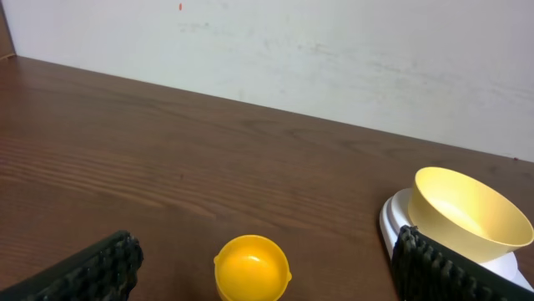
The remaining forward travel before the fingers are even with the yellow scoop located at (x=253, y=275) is 0.105 meters.
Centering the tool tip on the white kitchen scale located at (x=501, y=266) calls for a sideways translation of 0.250 meters right.
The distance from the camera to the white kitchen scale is 0.289 meters.
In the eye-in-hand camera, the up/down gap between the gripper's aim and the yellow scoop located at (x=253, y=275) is 0.143 meters down.
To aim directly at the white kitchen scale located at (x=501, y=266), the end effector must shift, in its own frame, down.
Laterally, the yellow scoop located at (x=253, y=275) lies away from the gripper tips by 0.014 meters left.
